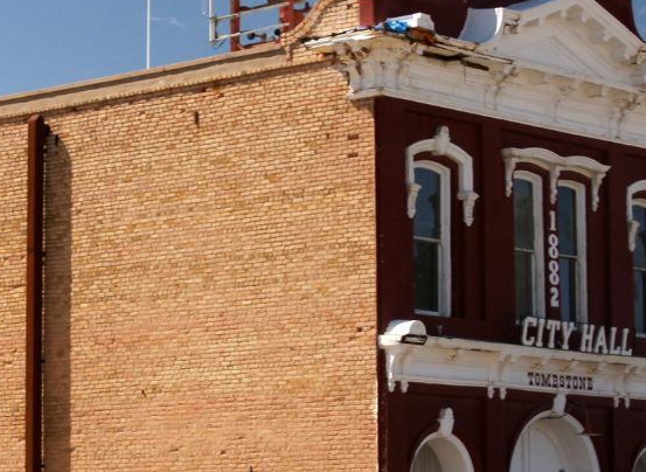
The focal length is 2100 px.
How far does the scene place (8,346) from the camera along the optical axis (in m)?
34.7

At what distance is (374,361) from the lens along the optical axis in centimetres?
3033

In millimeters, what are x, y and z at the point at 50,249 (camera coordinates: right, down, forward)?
(-4487, 223, 34390)

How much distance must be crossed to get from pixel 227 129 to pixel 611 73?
689 cm

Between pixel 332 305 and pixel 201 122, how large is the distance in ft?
12.8

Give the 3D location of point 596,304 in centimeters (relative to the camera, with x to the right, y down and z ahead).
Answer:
(447, 112, 3478)

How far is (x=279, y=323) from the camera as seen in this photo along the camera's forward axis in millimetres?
31459

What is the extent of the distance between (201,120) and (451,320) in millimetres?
5011

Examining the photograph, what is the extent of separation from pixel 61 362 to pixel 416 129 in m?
7.24

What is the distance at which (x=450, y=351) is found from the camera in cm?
3109

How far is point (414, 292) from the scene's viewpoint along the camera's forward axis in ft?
103

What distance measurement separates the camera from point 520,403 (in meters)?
32.7

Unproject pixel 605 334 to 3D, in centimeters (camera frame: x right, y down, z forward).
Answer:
(452, 158, 3404)

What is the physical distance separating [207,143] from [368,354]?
453 centimetres

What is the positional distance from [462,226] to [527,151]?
190 centimetres

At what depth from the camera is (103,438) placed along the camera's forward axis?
33364mm

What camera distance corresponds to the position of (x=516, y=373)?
3249cm

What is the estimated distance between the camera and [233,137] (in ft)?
106
